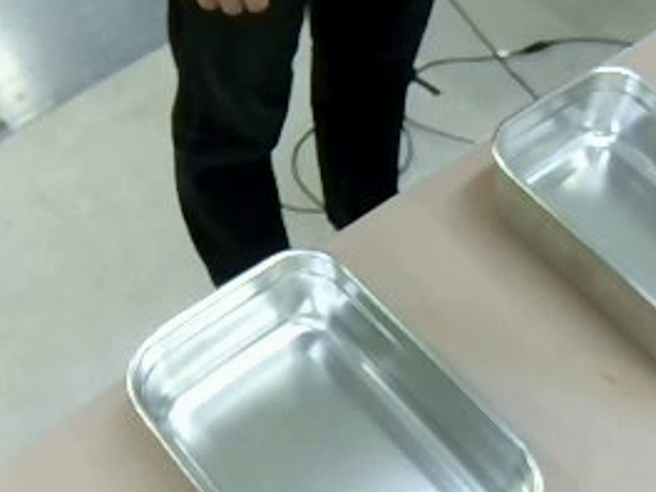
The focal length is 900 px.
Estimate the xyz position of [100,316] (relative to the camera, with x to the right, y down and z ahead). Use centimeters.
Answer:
(-39.9, 11.8, 154.8)

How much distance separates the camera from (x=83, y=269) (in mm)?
1608

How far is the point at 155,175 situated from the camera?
1.735m

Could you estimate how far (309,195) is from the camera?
169.1cm

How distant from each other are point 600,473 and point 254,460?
0.180 m

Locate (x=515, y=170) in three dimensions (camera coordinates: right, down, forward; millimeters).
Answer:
(110, -46, 527)

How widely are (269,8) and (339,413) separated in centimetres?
59.5

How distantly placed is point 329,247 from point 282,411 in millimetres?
107

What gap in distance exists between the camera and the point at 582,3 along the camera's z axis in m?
2.013

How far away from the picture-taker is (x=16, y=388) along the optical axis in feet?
4.819

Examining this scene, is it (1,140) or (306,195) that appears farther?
(1,140)

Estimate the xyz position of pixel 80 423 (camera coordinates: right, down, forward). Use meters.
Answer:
(-0.132, 0.092, 0.460)

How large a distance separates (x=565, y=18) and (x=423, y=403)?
1716 mm

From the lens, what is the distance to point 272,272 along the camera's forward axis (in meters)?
0.453

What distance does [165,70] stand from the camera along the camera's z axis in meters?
1.901

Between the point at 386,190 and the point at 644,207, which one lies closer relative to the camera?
the point at 644,207

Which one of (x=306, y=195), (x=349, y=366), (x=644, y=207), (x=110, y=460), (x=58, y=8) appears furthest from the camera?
(x=58, y=8)

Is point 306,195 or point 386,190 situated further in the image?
point 306,195

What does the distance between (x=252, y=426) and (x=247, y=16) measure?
598mm

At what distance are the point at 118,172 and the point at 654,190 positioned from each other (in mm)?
1346

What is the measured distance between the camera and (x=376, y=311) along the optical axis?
0.444 metres

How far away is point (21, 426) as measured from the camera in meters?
1.428

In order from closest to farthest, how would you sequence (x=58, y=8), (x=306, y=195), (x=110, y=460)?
1. (x=110, y=460)
2. (x=306, y=195)
3. (x=58, y=8)
